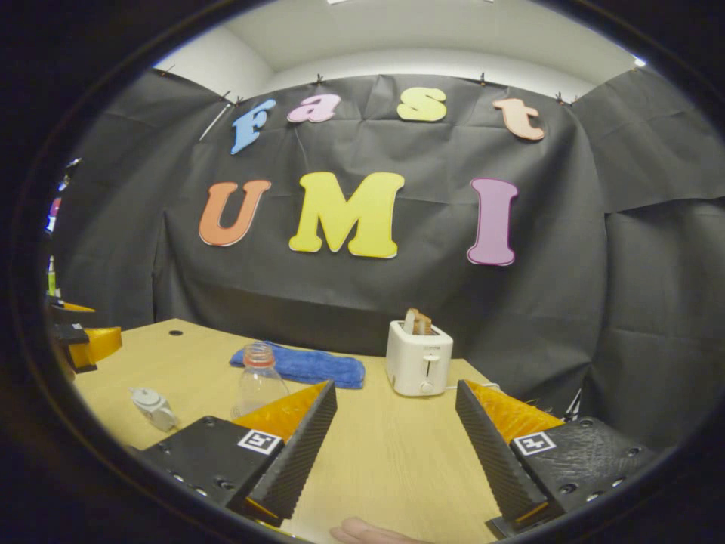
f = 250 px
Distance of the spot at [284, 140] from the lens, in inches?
Maybe 36.3 in.
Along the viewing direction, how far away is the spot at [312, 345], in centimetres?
Maybe 81.6 cm.
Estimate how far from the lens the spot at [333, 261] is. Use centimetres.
79.6 cm.
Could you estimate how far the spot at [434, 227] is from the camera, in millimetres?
Looks like 714 mm.
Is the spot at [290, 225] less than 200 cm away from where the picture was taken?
yep
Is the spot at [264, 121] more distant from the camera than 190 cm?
nope
